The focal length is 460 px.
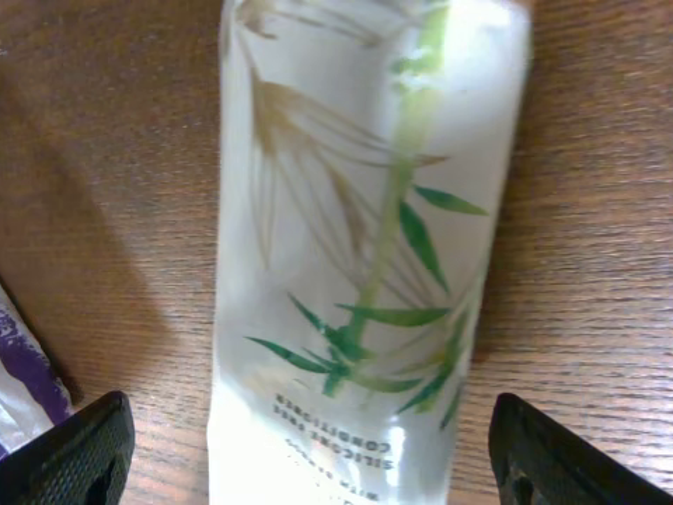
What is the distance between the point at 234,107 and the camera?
6.7 centimetres

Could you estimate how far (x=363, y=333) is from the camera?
0.069 meters

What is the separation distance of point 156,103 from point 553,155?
0.336 feet

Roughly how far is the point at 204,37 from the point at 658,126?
0.103 metres

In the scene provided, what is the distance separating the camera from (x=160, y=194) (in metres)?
0.134

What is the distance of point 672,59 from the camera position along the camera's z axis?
8.4 centimetres

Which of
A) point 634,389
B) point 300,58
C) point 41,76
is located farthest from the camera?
point 41,76

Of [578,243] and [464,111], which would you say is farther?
[578,243]

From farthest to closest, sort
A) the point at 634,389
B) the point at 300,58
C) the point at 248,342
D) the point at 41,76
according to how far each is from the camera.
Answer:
1. the point at 41,76
2. the point at 634,389
3. the point at 248,342
4. the point at 300,58

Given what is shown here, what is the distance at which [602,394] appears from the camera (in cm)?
10.5

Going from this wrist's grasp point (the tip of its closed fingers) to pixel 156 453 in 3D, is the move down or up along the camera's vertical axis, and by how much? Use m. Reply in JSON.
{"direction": "down", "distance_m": 0.042}

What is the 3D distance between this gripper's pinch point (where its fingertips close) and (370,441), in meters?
0.022

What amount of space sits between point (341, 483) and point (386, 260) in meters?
0.046

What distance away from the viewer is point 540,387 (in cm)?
10.9

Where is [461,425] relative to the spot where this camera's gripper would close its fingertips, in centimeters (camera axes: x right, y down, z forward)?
(3.9, 1.0, 2.4)

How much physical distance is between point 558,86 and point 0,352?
0.189m

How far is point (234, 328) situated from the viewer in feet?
0.275

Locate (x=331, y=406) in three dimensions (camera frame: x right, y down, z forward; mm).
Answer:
(-1, 26, 77)

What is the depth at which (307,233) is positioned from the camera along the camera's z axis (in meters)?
0.066

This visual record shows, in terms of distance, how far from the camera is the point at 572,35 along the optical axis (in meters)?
0.088

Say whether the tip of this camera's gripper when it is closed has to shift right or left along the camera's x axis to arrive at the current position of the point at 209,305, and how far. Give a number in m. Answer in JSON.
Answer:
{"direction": "left", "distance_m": 0.033}

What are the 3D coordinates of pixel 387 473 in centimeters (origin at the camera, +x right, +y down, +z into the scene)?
(0.9, 3.8, 7.9)

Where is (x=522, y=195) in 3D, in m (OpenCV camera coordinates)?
(0.039, -0.012, 0.099)

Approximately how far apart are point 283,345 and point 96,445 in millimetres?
38

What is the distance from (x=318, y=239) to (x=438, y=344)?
2.5 centimetres

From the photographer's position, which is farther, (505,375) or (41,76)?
(41,76)

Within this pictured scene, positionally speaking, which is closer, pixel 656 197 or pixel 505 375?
pixel 656 197
